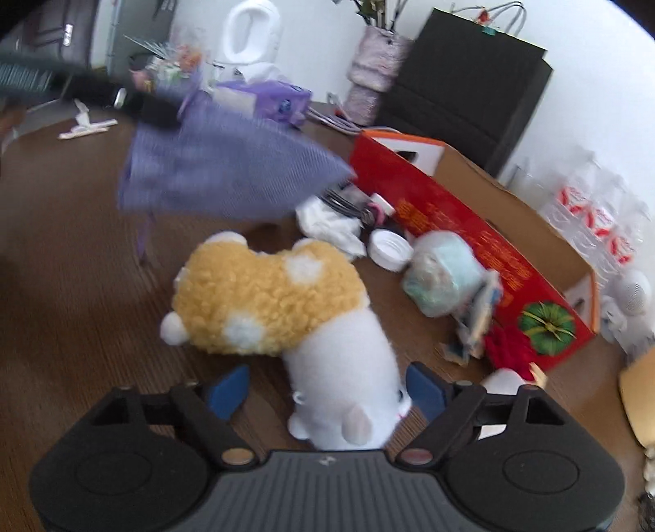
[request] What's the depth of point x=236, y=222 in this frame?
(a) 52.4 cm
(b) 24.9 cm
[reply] (b) 24.9 cm
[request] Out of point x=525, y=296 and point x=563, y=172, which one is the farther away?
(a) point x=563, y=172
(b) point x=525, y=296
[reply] (a) point x=563, y=172
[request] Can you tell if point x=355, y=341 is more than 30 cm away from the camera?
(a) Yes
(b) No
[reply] (b) No
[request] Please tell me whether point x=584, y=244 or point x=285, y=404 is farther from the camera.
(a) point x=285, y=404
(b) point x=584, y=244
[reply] (b) point x=584, y=244
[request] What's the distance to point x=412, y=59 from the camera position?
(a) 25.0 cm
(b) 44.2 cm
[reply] (b) 44.2 cm
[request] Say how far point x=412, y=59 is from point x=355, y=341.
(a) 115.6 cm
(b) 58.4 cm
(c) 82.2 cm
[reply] (b) 58.4 cm
